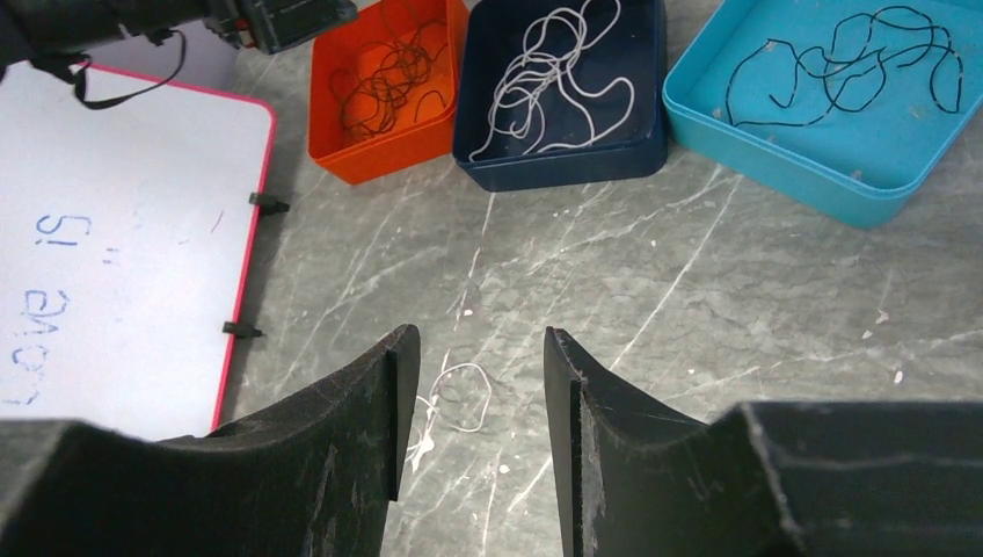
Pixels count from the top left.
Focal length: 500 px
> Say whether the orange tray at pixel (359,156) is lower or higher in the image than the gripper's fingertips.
higher
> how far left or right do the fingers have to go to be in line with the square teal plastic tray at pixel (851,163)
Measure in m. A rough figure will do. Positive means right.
0.27
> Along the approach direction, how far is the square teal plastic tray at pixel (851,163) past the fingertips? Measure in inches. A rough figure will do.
9
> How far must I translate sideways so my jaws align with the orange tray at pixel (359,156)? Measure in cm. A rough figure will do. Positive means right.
-14
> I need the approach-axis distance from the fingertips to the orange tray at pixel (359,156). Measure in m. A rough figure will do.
0.35
